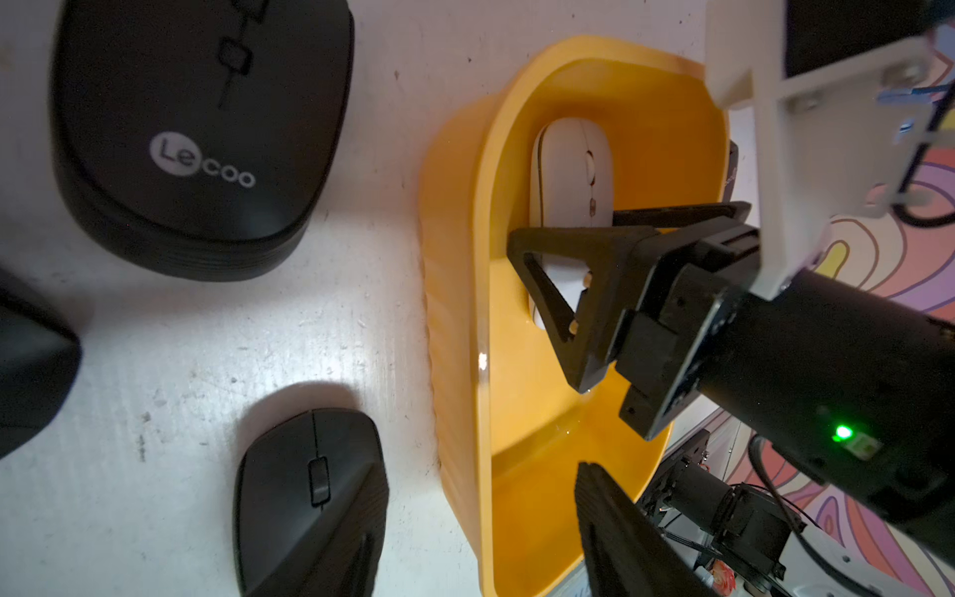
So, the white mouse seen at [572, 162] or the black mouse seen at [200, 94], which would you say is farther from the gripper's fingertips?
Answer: the white mouse
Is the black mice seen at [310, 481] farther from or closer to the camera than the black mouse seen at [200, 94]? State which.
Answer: farther
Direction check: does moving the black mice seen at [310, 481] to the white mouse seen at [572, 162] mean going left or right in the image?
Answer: right
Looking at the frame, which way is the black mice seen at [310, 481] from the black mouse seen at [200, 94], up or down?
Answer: down
